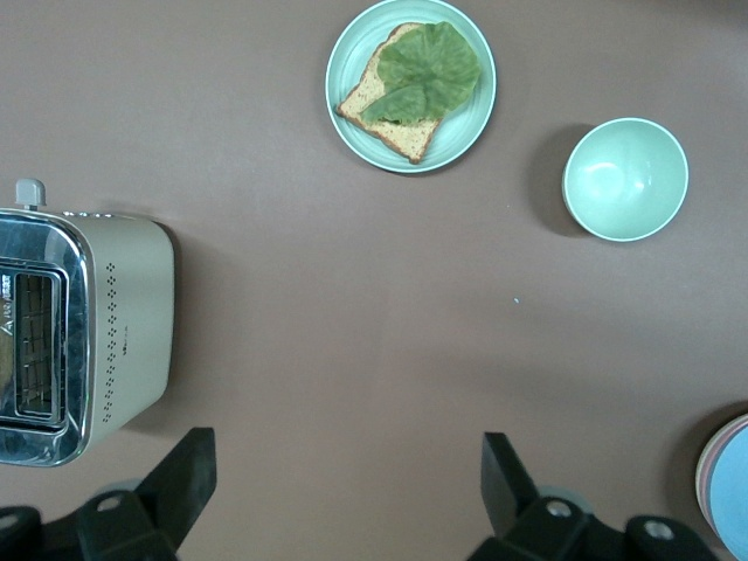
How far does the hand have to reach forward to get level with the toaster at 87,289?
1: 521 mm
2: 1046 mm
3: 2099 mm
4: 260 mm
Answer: 4
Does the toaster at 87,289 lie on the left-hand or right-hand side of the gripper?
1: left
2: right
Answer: 1
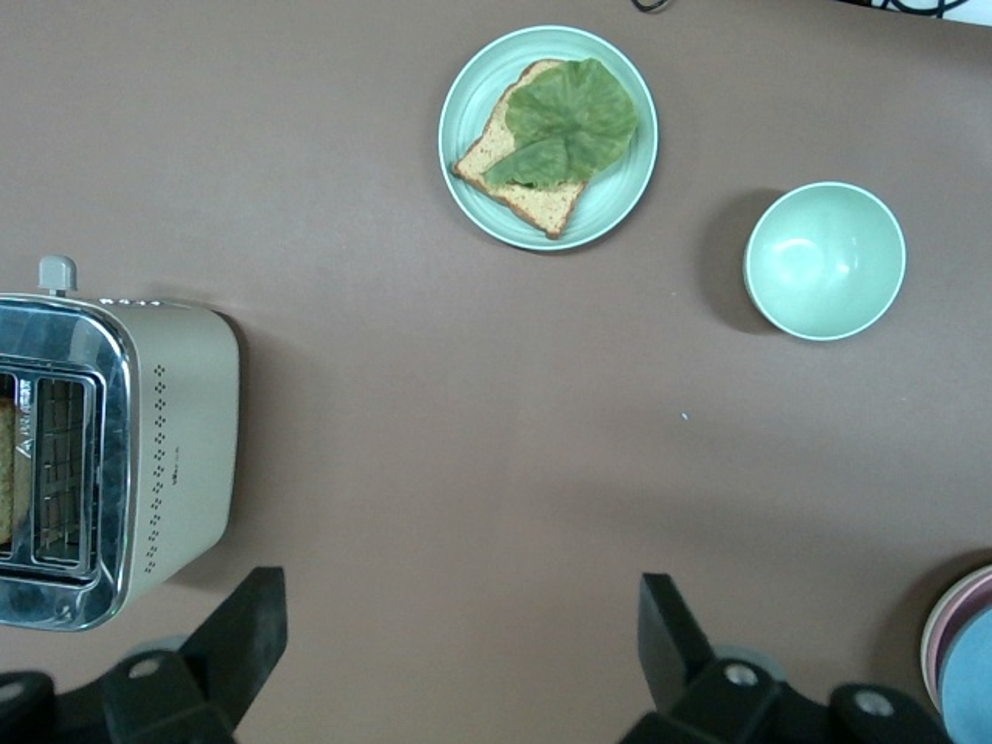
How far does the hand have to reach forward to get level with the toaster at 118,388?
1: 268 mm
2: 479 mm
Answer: 1
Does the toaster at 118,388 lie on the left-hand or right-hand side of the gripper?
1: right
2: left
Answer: 2
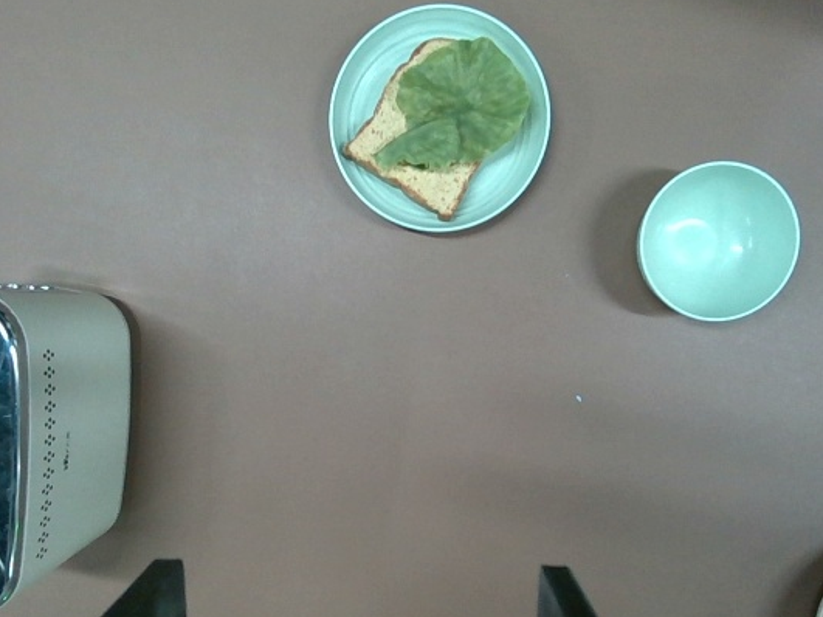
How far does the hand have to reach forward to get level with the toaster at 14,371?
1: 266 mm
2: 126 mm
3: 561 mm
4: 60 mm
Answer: 1
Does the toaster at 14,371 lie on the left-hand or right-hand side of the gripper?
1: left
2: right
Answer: 1
